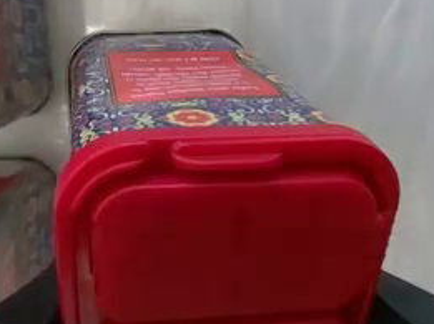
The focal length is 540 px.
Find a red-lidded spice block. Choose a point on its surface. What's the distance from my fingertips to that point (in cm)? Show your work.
Where the fingertips would meet: pixel (204, 280), depth ~ 11.0 cm
Red-lidded spice block: pixel (225, 300), depth ~ 7.3 cm
Ahead = object depth - fingertip depth = 7.3 - 11.0 = -3.7 cm
Right of the fingertips ~ -0.1 cm
Down from the fingertips ~ -0.4 cm
Total distance = sqrt(ahead**2 + right**2 + down**2) = sqrt((-3.7)**2 + (-0.1)**2 + (-0.4)**2) = 3.7 cm
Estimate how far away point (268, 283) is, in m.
0.073
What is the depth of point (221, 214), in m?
0.068
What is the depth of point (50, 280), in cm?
9.0
